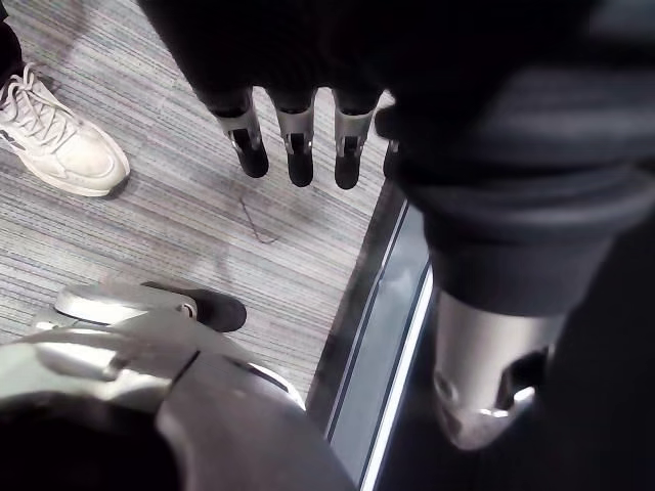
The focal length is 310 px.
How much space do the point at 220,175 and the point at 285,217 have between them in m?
0.137

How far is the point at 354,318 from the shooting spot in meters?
0.551

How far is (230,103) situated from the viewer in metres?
0.110

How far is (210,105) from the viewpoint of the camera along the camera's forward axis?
111 millimetres

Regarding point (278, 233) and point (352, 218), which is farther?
point (352, 218)

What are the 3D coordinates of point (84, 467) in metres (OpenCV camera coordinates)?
(-0.102, 0.087, 0.124)

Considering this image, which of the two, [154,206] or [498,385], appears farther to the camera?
[154,206]

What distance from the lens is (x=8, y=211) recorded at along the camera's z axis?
1.463 ft

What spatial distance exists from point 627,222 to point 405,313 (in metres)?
0.500

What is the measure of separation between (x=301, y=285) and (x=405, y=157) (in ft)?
1.803

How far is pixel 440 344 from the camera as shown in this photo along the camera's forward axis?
9.5 cm

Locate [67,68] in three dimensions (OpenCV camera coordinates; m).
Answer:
(-0.422, -0.290, 0.482)

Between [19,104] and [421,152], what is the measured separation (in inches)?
22.12

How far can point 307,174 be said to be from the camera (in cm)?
18.5

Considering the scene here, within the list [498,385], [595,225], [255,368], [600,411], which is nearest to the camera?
[595,225]

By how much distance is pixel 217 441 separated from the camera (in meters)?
0.106

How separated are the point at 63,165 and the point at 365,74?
546mm

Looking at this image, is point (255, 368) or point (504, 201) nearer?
point (504, 201)

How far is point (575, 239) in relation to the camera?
0.063 m

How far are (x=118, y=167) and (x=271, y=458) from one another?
515 millimetres

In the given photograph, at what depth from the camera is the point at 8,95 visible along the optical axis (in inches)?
15.06

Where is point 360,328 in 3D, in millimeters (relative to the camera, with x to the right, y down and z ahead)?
(40, 125, 514)

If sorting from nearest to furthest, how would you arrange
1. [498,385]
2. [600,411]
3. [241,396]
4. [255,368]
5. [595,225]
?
[595,225], [498,385], [241,396], [255,368], [600,411]
